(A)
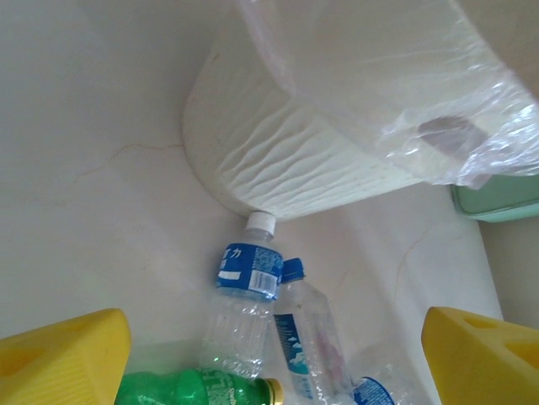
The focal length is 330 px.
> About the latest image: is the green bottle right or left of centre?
Left
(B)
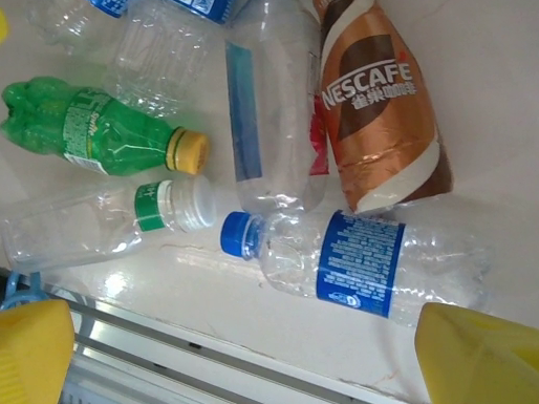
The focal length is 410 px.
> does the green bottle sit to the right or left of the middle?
Left
